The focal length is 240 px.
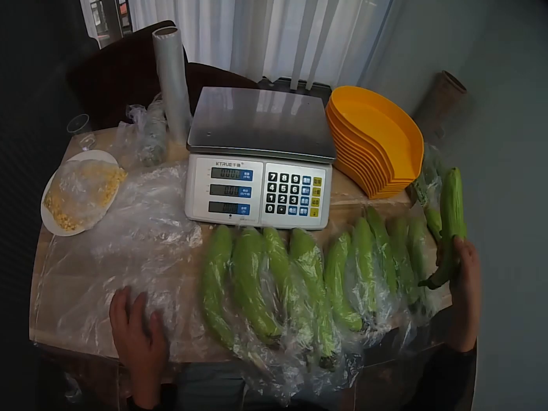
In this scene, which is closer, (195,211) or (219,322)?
(219,322)

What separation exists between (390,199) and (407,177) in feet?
0.375

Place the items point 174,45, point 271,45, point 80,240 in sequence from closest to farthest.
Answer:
1. point 174,45
2. point 80,240
3. point 271,45

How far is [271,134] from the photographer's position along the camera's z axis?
196.2cm

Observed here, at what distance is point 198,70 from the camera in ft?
4.669

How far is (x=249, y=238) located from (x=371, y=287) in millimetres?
249

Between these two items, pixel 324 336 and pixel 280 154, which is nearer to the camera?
pixel 324 336

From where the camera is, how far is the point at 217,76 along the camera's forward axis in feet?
4.756

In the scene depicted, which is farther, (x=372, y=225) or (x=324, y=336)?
(x=372, y=225)

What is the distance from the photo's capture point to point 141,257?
40.8cm

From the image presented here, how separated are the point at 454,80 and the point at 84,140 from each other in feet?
7.410

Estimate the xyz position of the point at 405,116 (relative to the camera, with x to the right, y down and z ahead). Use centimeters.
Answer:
(36.2, -24.3, 55.5)

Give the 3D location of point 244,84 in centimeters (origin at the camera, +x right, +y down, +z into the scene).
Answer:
(-18.3, -83.0, 149.2)

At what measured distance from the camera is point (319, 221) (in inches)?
18.58

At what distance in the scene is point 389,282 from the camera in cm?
43.8

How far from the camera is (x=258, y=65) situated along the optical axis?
5.695 ft

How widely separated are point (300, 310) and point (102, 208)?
0.431m

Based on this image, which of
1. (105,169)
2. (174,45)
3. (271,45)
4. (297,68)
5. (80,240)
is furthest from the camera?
(297,68)

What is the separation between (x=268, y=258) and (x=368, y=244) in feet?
0.684

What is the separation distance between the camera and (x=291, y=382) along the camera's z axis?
1.045 feet

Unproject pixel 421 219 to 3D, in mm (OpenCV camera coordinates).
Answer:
(366, 27, 513)

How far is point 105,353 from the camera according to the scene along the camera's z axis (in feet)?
0.992

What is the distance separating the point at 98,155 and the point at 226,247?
1.376ft
